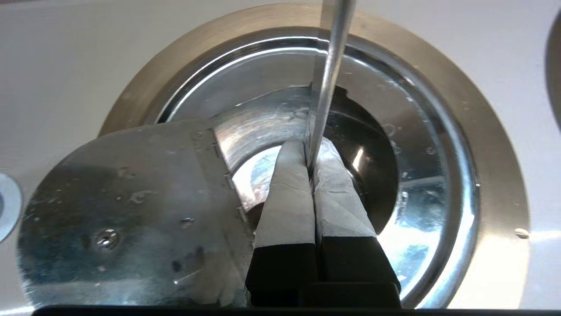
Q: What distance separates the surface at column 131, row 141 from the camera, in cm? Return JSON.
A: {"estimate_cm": 18.4}
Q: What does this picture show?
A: A robot gripper with wrapped fingertips reaches over a round, shiny metal well set in a pale countertop, with a wet metal lid lying partly across it.
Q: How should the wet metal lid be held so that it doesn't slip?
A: Firmly, with a steady grip
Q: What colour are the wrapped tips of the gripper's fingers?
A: The wrapped fingertips are whitish grey.
